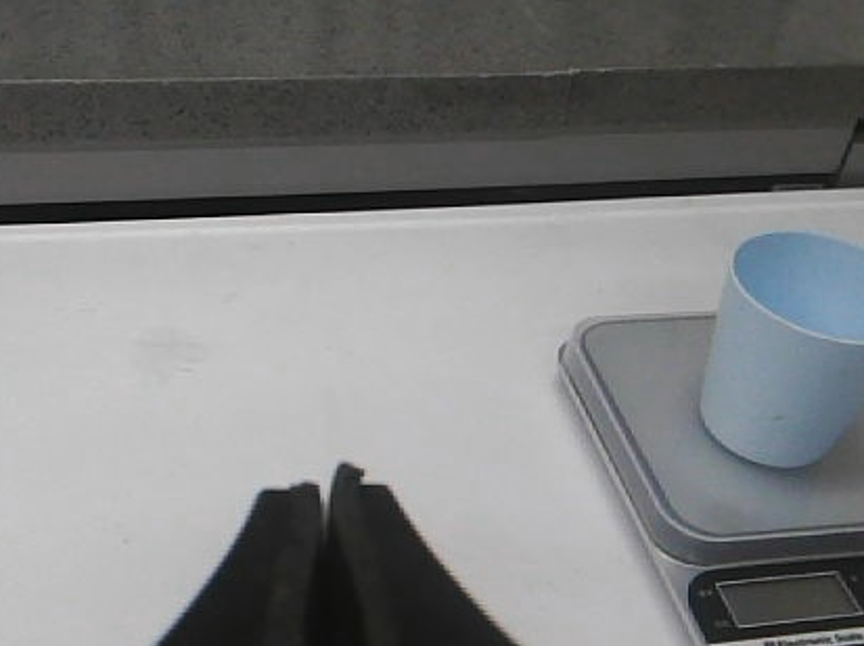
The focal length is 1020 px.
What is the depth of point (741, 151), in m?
0.691
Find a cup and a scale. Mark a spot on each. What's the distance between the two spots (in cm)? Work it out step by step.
Cup: at (787, 406), depth ≈ 42.3 cm
Scale: at (829, 582), depth ≈ 42.4 cm
Offset across the image ≈ 7.4 cm
Depth offset = 42.4 - 42.3 = 0.1 cm
Straight-line distance = √(offset across the image² + depth offset²) = √(7.4² + 0.1²) = 7.4 cm
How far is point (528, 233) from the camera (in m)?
0.653
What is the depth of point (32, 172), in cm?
62.5
